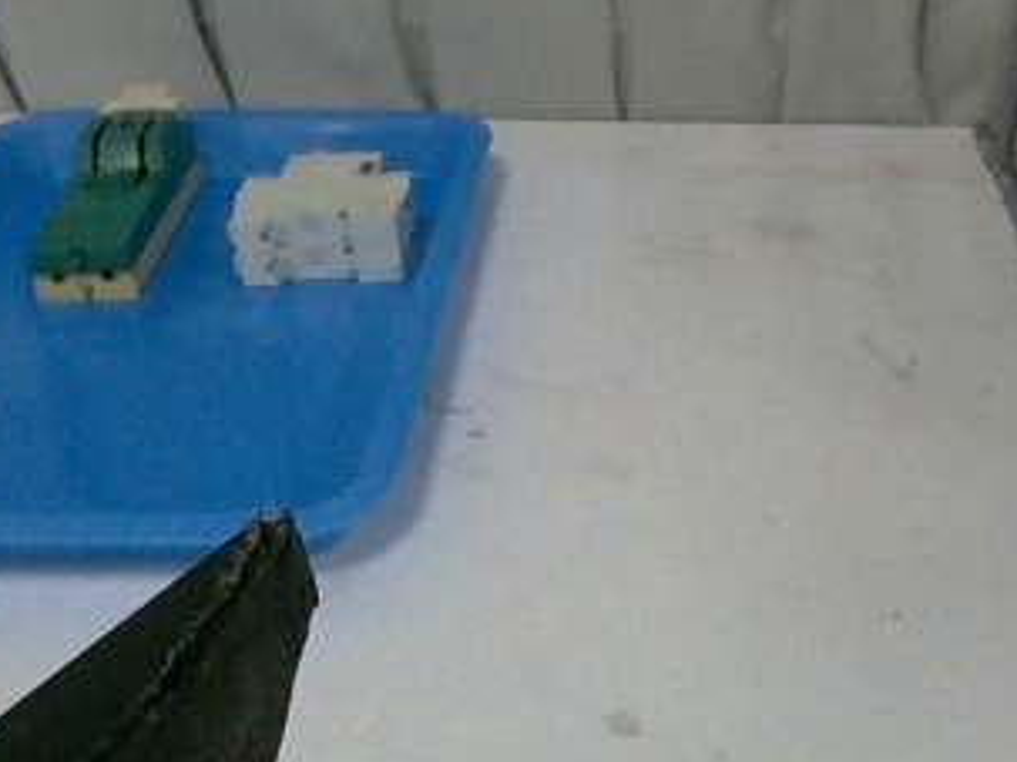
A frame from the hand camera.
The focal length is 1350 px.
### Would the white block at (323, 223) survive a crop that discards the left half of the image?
no

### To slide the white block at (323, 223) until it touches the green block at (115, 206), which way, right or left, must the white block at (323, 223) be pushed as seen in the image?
left

